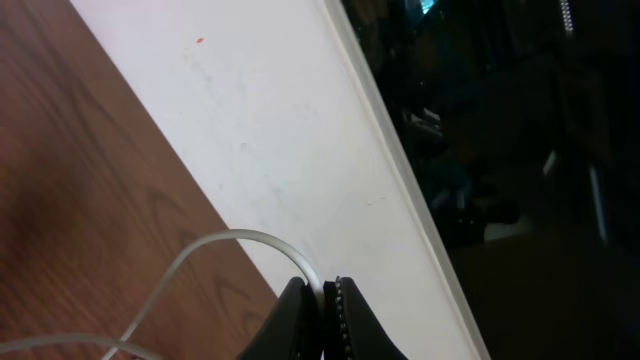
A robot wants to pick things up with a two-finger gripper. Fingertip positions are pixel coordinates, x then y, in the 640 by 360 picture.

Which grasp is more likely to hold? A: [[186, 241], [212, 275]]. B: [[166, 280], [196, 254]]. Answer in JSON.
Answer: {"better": "A", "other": "finger_hits_object"}

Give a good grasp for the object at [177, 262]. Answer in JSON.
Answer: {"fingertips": [[187, 231], [213, 252]]}

